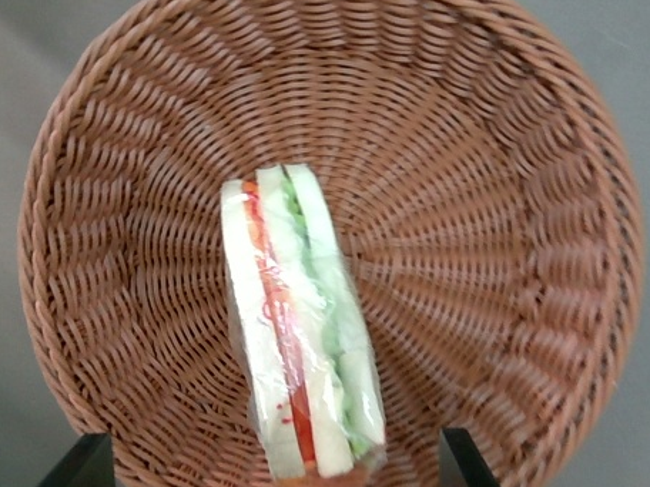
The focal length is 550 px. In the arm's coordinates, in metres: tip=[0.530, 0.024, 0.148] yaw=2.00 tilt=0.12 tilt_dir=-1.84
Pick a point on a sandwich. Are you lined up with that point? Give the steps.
Sandwich: pixel (301, 321)
Where the gripper would land: (292, 363)
Gap right in the picture ≈ 0.003 m
Gap up in the picture ≈ 0.013 m
Picture right, in the arm's axes = (cos(yaw), sin(yaw)) = (cos(2.00), sin(2.00)) = (-0.416, 0.909)
Picture up, in the arm's axes = (-sin(yaw), cos(yaw)) = (-0.909, -0.416)
Move = gap right × picture right + gap up × picture up = 0.003 × (-0.416, 0.909) + 0.013 × (-0.909, -0.416) = (-0.013, -0.003) m
Target = tip + move = (0.530, 0.024) + (-0.013, -0.003) = (0.517, 0.021) m
Distance to move = √((-0.013)² + (-0.003)²) = 0.013 m
Lined up (within 0.02 m)? 0.013 < 0.02, so yes
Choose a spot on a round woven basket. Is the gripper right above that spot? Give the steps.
Round woven basket: pixel (451, 144)
Where the gripper would land: (292, 363)
Gap right in the picture ≈ 0.073 m
Gap up in the picture ≈ 0.088 m
Picture right, in the arm's axes = (cos(yaw), sin(yaw)) = (cos(2.00), sin(2.00)) = (-0.416, 0.909)
Picture up, in the arm's axes = (-sin(yaw), cos(yaw)) = (-0.909, -0.416)
Move = gap right × picture right + gap up × picture up = 0.073 × (-0.416, 0.909) + 0.088 × (-0.909, -0.416) = (-0.110, 0.030) m
Target = tip + move = (0.530, 0.024) + (-0.110, 0.030) = (0.420, 0.054) m
Distance to move = √((-0.110)² + 0.030²) = 0.114 m
Lined up (within 0.02 m)? 0.114 ≥ 0.02, so no
